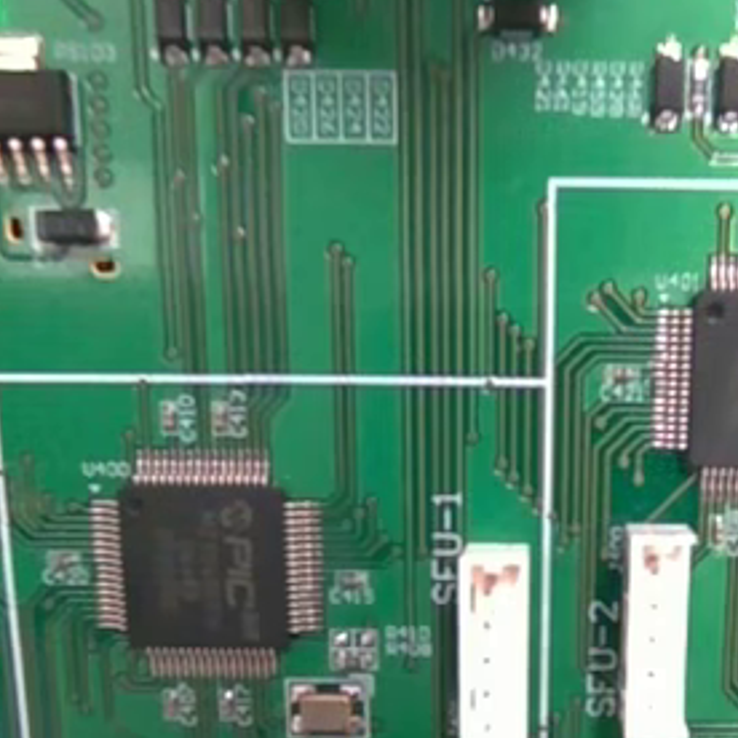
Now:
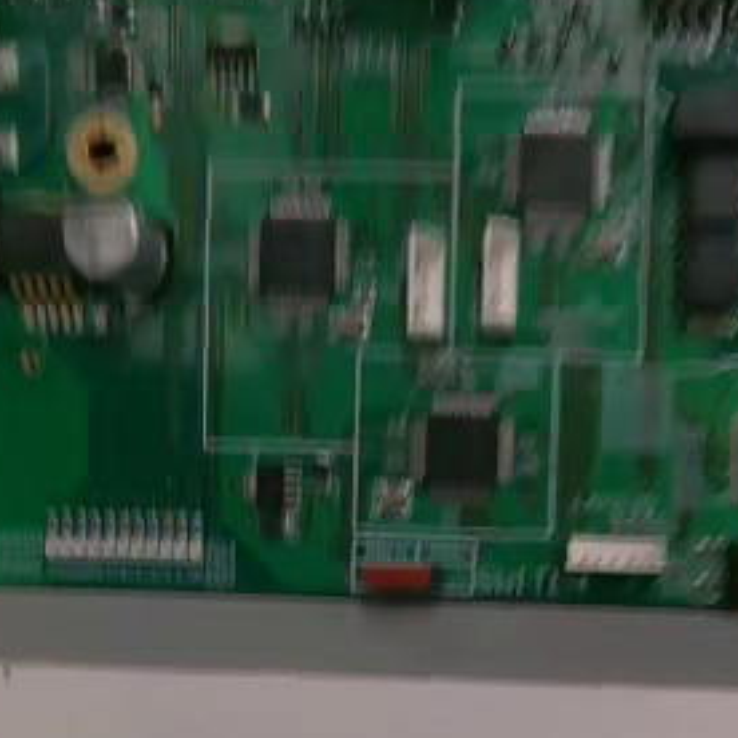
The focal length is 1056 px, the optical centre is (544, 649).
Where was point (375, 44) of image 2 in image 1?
[353, 80]
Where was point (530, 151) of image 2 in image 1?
[715, 329]
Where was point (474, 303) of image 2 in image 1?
[591, 661]
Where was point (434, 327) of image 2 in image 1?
[510, 716]
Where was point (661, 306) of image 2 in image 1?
out of view
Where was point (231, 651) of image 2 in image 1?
out of view
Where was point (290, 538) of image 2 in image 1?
out of view
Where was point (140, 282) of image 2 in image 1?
out of view
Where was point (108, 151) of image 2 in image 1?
out of view
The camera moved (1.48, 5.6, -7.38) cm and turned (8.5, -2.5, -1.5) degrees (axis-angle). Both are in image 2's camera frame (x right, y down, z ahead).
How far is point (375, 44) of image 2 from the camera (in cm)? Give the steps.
Match in image 1: (353, 80)
Lens distortion: too large to triangulate
Depth ≈ 13.6 cm
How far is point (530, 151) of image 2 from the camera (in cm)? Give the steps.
Match in image 1: (715, 329)
Lens distortion: small
Without the rotation = (715, 329) rotated by (-8.5, 2.5, 1.5) degrees = (762, 497)
Parallax in y = 497 − 151 = 346 px
Pixels from centre = 497 − 649 = -152 px
Depth = (focal length × move down − pixels from centre × move ahead) / parallax = (1056 × 5.6 − (-152) × (-7.38)) / 346 = (5913.6 − 1121.76) / 346 = 4791.84 / 346 = 13.8 cm
